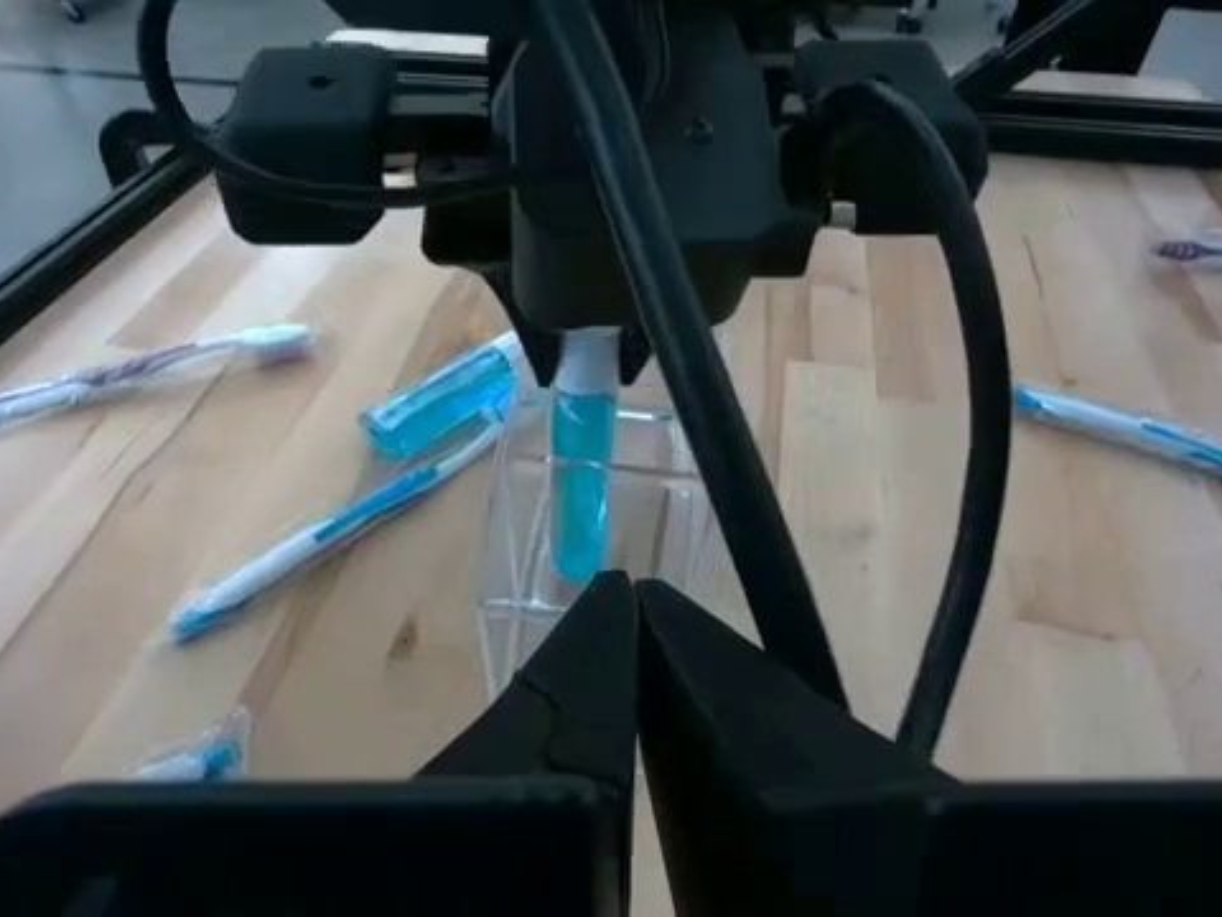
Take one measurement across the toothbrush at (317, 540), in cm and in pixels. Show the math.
Actual span: about 15.7 cm
Opposite edges: (168, 635), (499, 425)
Span in the image = sqrt((499 - 168)^2 + (635 - 425)^2) = 392 px
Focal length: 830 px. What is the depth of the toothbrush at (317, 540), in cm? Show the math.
Distance = focal length * actual span / span in the image = 830 * 15.7 / 392 = 33.2 cm
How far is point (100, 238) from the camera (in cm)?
49.5
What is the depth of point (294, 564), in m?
0.32
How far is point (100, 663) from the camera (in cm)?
29.0
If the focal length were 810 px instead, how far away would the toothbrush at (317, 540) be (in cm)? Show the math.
Distance = focal length * actual span / span in the image = 810 * 15.7 / 392 = 32.4 cm
